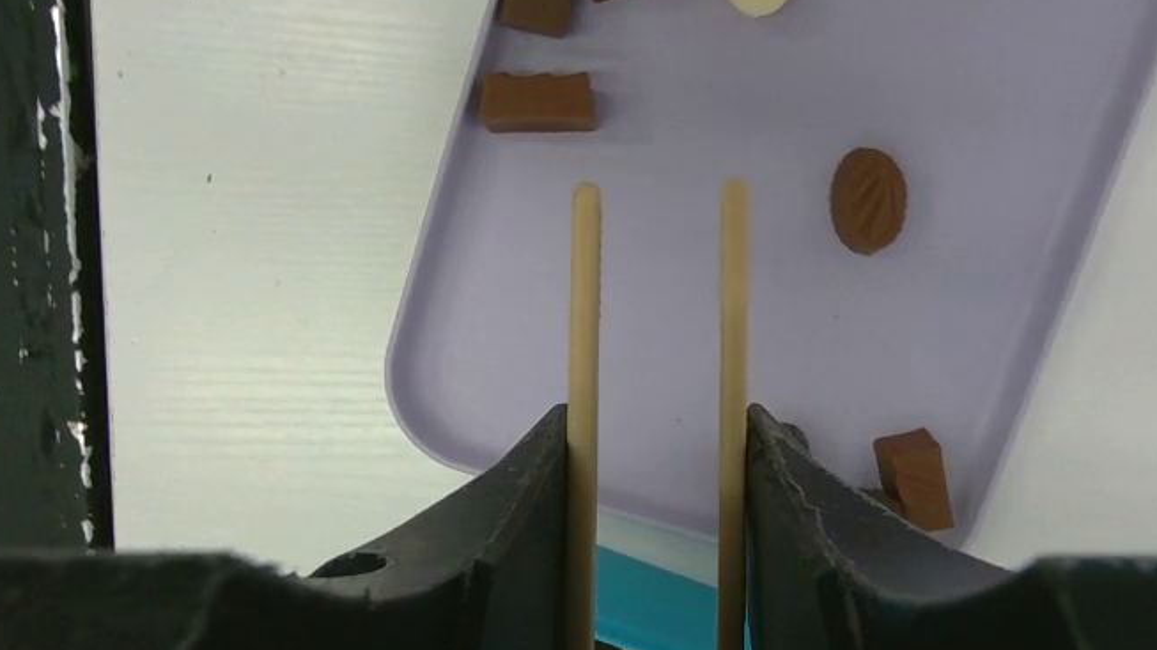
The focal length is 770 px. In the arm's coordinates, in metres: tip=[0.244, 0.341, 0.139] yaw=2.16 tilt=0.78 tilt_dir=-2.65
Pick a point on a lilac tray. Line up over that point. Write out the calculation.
Lilac tray: pixel (959, 46)
Where the gripper would land: (630, 340)
Error right in the image ≈ 0.115 m
Error up in the image ≈ 0.102 m
Image right, in the arm's axes = (cos(yaw), sin(yaw)) = (cos(2.16), sin(2.16)) = (-0.556, 0.831)
Image up, in the arm's axes = (-sin(yaw), cos(yaw)) = (-0.831, -0.556)
Move = error right × image right + error up × image up = 0.115 × (-0.556, 0.831) + 0.102 × (-0.831, -0.556) = (-0.149, 0.039) m
New position = tip + move = (0.244, 0.341) + (-0.149, 0.039) = (0.095, 0.380) m
Distance to move = √((-0.149)² + 0.039²) = 0.154 m
Lined up to begin with (within 0.02 m)? 0.154 ≥ 0.02, so no
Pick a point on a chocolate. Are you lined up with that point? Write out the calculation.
Chocolate: pixel (870, 188)
Where the gripper would land: (630, 340)
Error right in the image ≈ 0.080 m
Error up in the image ≈ 0.052 m
Image right, in the arm's axes = (cos(yaw), sin(yaw)) = (cos(2.16), sin(2.16)) = (-0.556, 0.831)
Image up, in the arm's axes = (-sin(yaw), cos(yaw)) = (-0.831, -0.556)
Move = error right × image right + error up × image up = 0.080 × (-0.556, 0.831) + 0.052 × (-0.831, -0.556) = (-0.088, 0.038) m
New position = tip + move = (0.244, 0.341) + (-0.088, 0.038) = (0.156, 0.379) m
Distance to move = √((-0.088)² + 0.038²) = 0.096 m
Lined up (within 0.02 m)? 0.096 ≥ 0.02, so no
